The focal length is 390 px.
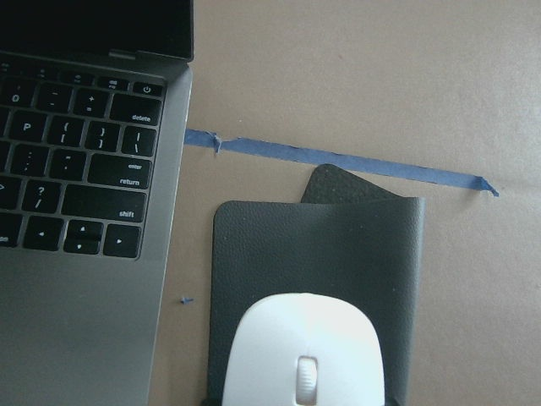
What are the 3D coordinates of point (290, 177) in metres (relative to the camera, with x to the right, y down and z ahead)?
(0.012, -0.017, 0.242)

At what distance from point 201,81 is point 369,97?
0.11 meters

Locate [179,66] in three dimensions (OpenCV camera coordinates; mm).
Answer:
(-54, -83, 235)

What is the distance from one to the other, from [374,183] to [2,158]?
0.21m

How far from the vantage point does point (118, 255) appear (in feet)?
0.67

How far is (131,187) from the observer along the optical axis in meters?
0.21

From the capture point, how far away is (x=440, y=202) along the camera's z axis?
0.26 metres

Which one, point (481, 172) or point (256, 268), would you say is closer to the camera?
point (256, 268)

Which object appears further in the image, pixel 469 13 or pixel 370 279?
pixel 469 13

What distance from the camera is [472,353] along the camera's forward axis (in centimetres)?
23.9

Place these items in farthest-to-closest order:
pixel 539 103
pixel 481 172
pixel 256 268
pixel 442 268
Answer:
pixel 539 103 → pixel 481 172 → pixel 442 268 → pixel 256 268

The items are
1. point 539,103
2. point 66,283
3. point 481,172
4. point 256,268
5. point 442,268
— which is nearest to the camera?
point 66,283

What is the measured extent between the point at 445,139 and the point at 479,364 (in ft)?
0.48

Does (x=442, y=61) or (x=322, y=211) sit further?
(x=442, y=61)

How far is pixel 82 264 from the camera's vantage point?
0.659 ft

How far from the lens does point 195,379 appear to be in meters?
0.21

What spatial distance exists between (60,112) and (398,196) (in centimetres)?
20.5

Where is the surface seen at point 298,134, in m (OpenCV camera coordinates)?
(0.018, -0.045, 0.249)

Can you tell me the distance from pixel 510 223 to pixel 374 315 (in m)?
0.12

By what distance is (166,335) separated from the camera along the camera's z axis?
208 millimetres

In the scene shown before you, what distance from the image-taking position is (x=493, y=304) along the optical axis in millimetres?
249

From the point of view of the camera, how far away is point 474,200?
264 millimetres

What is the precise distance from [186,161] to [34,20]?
10.7cm
